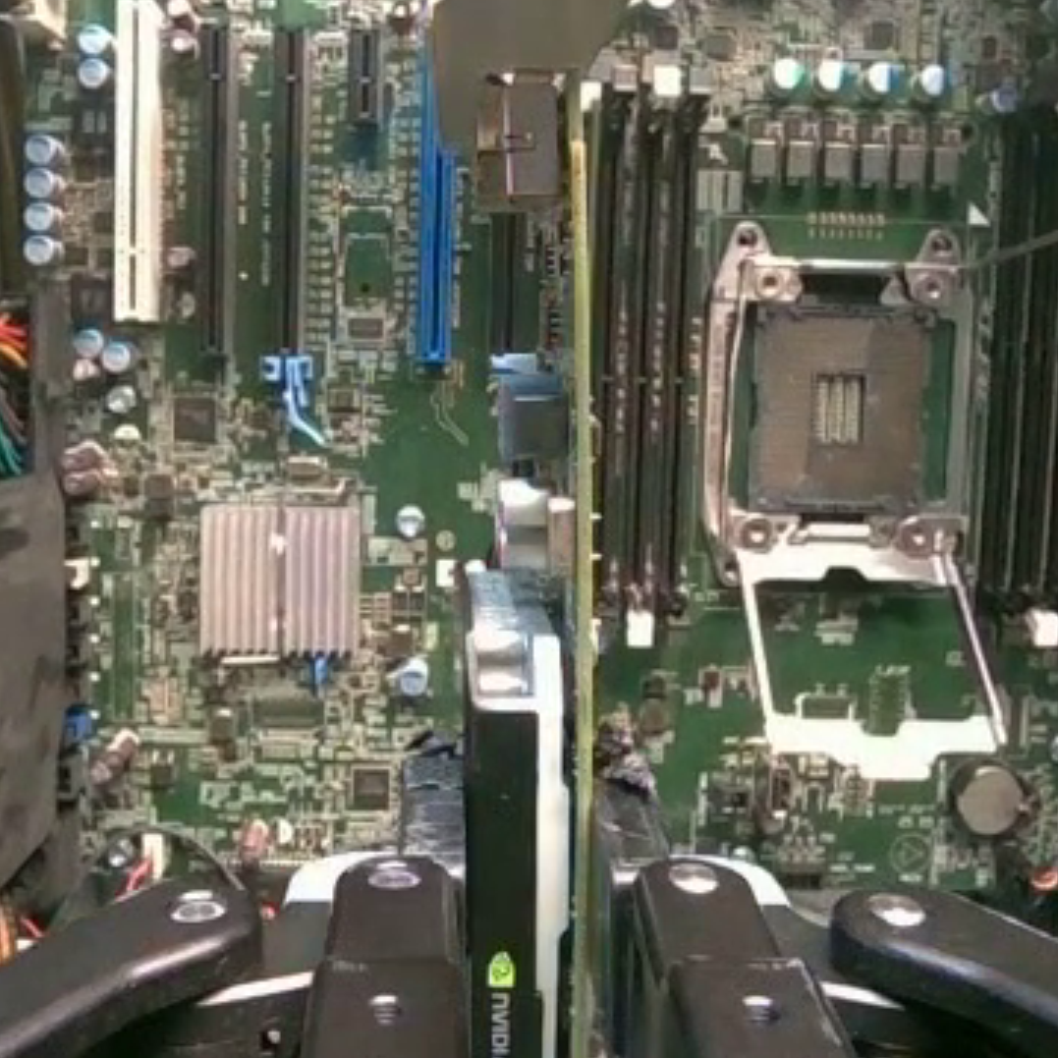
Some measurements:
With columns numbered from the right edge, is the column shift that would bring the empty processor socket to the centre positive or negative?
positive
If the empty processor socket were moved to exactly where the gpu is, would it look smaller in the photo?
no
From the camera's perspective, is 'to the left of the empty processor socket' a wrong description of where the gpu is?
no
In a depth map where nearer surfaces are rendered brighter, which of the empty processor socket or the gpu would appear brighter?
the gpu
